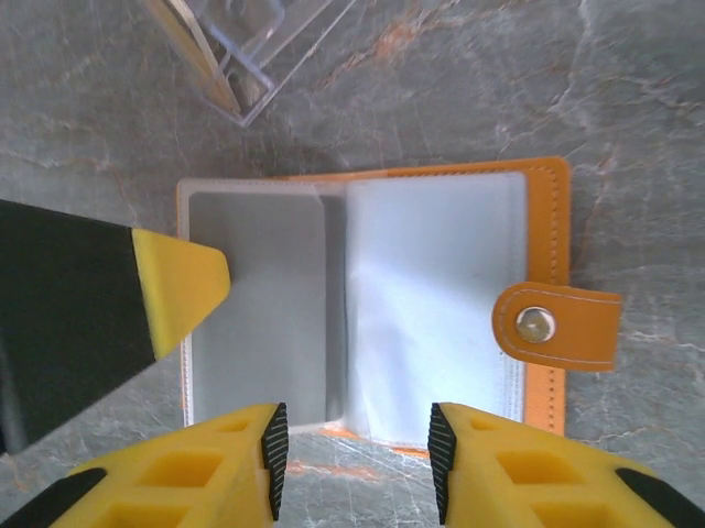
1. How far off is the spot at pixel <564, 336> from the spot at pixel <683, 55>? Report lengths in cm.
8.9 centimetres
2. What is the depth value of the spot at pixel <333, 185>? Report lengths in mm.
160 millimetres
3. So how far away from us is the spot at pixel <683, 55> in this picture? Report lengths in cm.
12.4 centimetres
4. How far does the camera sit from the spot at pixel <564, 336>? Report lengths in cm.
12.2 centimetres
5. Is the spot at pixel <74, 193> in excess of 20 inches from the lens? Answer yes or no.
no
